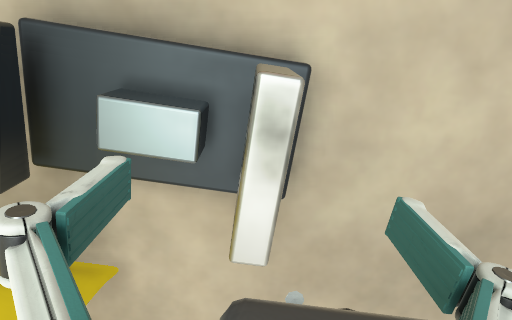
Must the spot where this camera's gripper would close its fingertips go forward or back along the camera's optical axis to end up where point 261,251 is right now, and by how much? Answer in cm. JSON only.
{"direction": "forward", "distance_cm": 5.3}

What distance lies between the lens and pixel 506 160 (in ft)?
1.22

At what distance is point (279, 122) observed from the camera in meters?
0.19

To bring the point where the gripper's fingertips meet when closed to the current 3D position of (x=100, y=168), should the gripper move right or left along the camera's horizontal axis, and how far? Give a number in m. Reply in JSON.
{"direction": "left", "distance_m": 0.077}

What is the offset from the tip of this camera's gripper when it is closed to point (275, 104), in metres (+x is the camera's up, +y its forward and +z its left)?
(0.054, 0.016, -0.008)

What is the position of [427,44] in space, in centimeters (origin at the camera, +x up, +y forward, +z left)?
(12.2, 32.6, -18.1)

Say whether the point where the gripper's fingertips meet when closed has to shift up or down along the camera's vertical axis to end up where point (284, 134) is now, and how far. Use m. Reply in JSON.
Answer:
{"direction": "up", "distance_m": 0.036}

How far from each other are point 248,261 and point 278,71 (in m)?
0.14

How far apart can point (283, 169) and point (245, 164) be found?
0.082ft

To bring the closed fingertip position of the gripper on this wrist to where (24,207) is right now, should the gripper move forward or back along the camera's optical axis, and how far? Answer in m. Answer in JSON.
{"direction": "back", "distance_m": 0.066}

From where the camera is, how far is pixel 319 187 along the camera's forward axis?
1.256ft

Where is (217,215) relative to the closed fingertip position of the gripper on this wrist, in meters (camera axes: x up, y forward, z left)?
(-0.051, 0.225, 0.054)

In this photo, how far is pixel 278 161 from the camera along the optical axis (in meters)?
0.20

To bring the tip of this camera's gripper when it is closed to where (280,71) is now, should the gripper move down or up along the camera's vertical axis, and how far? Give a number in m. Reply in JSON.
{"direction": "up", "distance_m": 0.077}

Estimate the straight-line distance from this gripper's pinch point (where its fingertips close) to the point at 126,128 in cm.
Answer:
15.8

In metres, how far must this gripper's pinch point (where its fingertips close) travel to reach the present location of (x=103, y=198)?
0.08

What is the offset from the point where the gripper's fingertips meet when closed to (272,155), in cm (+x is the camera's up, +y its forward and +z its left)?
(2.3, 2.8, -0.6)

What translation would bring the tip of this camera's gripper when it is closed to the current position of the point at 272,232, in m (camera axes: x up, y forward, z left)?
(-0.031, 0.048, -0.007)

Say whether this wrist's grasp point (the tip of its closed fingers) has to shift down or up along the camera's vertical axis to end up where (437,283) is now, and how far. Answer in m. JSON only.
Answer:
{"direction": "down", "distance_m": 0.031}
